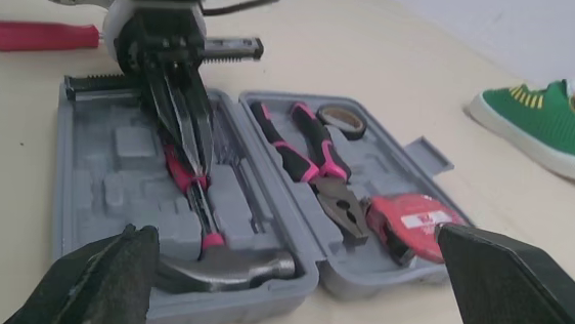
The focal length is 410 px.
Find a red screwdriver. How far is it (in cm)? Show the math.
Position in the image: (43, 36)
Endpoints: (41, 23), (41, 50)
Span in pixels = 50 - 23 = 27 px
True span ≈ 2.2 cm
Distance from the camera = focal length * true span / span in pixels = 410 * 2.2 / 27 = 33.4 cm
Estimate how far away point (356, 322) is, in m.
0.208
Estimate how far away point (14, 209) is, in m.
0.208
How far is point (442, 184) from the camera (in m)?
0.343
